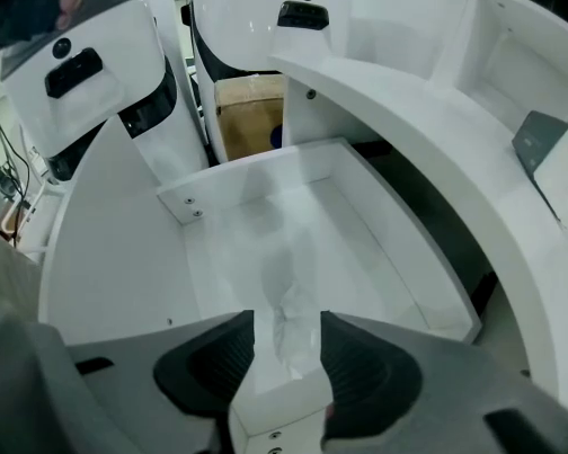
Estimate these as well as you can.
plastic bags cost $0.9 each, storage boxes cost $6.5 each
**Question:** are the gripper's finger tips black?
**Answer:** yes, both finger tips are black.

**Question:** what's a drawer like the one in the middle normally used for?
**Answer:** it's used for storing things and keeping them tidy.

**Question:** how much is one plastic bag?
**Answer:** $0.9

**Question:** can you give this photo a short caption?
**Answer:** a gripper reaching over a pulled-out white drawer with a clear, crinkly piece of plastic in it.

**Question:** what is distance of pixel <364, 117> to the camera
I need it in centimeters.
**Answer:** 8

